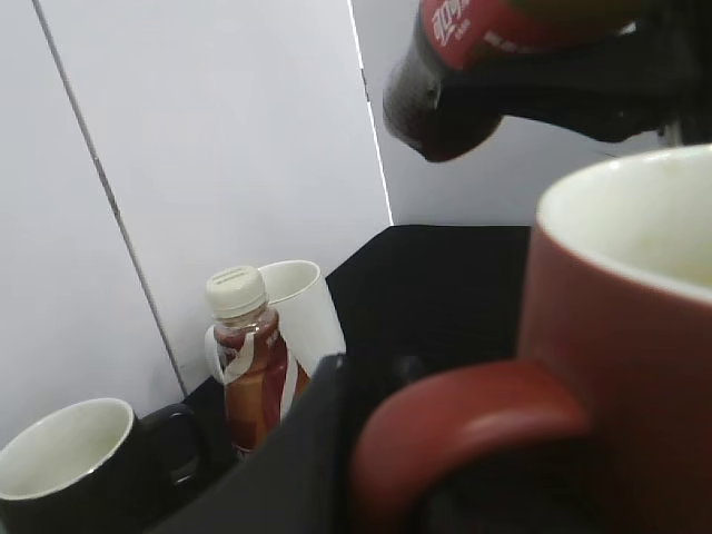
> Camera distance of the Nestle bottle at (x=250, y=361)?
It's roughly 310 millimeters from the lens.
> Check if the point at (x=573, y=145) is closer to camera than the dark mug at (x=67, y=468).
no
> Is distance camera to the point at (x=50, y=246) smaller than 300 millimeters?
no
